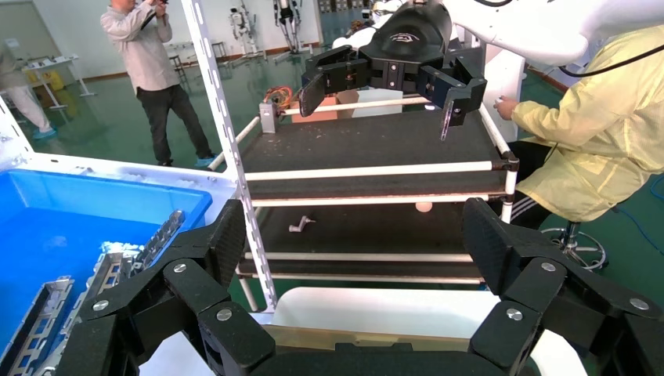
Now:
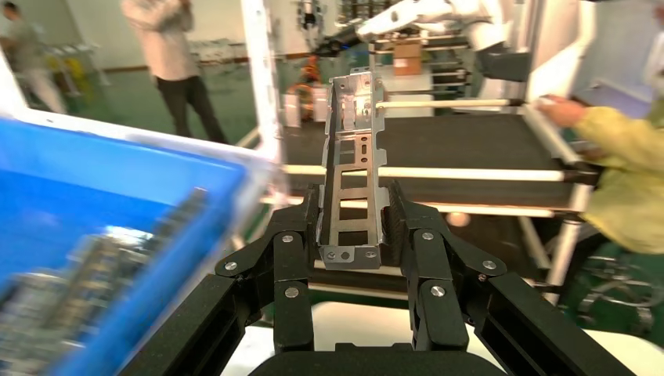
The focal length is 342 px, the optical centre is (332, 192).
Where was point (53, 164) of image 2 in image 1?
[63, 199]
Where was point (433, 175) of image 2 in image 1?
[386, 172]
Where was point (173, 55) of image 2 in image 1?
[153, 66]
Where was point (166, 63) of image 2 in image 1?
[146, 74]
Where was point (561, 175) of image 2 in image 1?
[491, 165]
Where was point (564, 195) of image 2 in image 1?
[498, 181]
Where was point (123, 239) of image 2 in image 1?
[123, 252]
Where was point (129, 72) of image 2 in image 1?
[110, 79]
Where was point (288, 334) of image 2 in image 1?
on the gripper
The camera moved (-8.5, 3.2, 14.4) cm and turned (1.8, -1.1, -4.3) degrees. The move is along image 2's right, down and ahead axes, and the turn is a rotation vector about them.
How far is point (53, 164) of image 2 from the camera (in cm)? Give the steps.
Same point in image 1: (63, 199)
Lens distortion: small
Without the rotation = (63, 199) rotated by (-1.8, 1.1, 4.3) degrees = (73, 190)
Shift in y = 190 − 164 = 26 px
Pixels from centre = 190 − 192 = -2 px
Depth = (focal length × move down − pixels from centre × move ahead) ÷ shift = (342 × 3.2 − (-2) × 14.4) ÷ 26 = (1094.4 − (-28.8)) ÷ 26 = 1123.2 ÷ 26 = 43.2 cm
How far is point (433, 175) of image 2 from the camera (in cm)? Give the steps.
Same point in image 1: (386, 172)
Lens distortion: small
Without the rotation = (386, 172) rotated by (-1.8, 1.1, 4.3) degrees = (394, 187)
Shift in x = 394 − 433 = -39 px
Pixels from centre = 394 − 332 = 62 px
Depth = (focal length × move right − pixels from centre × move ahead) ÷ shift = (342 × (-8.5) − 62 × 14.4) ÷ (-39) = (-2907 − 892.8) ÷ (-39) = -3799.8 ÷ (-39) = 97.4 cm
